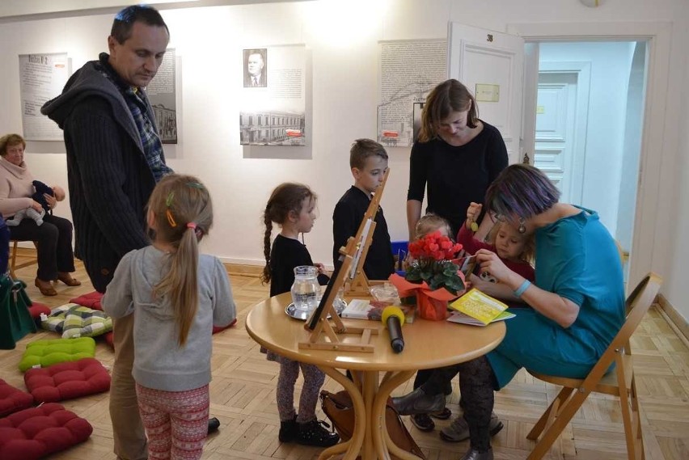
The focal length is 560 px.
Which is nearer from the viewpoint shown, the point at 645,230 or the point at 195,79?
the point at 645,230

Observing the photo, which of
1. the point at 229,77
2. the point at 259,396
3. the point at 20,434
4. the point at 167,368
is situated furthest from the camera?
the point at 229,77

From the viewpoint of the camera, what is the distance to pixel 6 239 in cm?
283

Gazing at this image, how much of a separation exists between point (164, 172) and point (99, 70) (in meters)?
0.36

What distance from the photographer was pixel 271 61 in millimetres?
4727

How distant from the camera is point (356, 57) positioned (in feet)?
14.9

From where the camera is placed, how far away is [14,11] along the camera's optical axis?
5.36 metres

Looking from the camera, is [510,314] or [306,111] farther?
[306,111]

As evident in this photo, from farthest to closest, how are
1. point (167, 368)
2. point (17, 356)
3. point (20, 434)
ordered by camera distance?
point (17, 356)
point (20, 434)
point (167, 368)

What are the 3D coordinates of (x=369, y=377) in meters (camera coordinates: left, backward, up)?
(-0.07, -1.66, -0.44)

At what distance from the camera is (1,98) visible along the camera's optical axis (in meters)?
5.67

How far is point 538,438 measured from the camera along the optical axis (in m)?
2.27

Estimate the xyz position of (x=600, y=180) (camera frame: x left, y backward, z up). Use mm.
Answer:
(-3051, -6703, 588)

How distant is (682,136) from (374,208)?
10.7ft

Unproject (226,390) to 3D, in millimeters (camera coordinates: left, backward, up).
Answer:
(570, -2725, -776)

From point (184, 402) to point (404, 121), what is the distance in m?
3.36

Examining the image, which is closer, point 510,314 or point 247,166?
point 510,314

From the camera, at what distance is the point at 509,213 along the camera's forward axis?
1783 mm

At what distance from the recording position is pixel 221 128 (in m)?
4.96

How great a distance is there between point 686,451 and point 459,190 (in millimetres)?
1350

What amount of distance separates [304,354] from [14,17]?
5617 millimetres

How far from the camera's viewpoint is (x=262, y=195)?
16.3 feet

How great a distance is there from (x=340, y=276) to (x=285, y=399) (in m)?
0.97
